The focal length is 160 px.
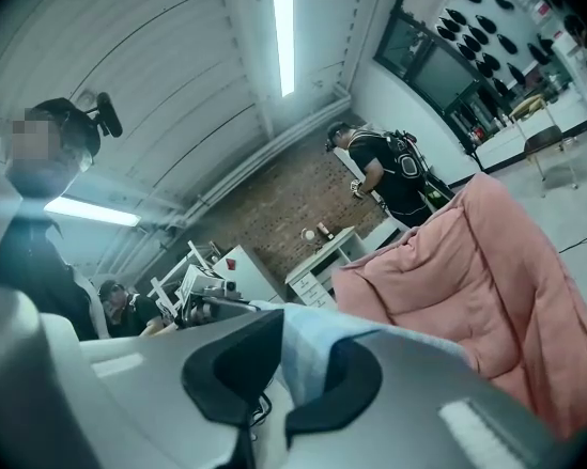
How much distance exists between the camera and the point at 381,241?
8.643 feet

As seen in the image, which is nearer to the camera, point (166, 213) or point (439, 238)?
point (439, 238)

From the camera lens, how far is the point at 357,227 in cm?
264.7

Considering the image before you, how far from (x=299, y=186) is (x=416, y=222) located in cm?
195.1

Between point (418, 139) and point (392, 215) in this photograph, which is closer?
point (392, 215)

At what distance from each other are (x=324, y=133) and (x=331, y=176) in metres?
0.929

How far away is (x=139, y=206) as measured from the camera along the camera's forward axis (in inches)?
70.22

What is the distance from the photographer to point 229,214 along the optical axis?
2652 millimetres

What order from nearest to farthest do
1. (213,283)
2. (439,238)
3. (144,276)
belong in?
(213,283)
(439,238)
(144,276)

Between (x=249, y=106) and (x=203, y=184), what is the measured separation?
1510mm

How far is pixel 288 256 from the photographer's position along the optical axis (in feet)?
8.551

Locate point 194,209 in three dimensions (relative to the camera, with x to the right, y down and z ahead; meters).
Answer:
(-1.625, -0.397, 2.363)

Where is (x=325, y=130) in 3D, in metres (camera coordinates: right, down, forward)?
(0.625, -1.989, 2.748)

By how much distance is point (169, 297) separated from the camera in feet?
6.797

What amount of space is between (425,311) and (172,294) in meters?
3.006

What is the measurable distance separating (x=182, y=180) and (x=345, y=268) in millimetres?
2618

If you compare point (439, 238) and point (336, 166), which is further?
point (336, 166)

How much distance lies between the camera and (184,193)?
2386 mm

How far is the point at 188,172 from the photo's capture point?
208.7 centimetres

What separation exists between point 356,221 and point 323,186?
83.1 centimetres

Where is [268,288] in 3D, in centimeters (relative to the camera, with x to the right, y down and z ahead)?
(-31.4, 70.4, 200.6)

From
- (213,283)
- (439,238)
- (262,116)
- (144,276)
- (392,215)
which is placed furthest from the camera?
(144,276)

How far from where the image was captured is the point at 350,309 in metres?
0.494
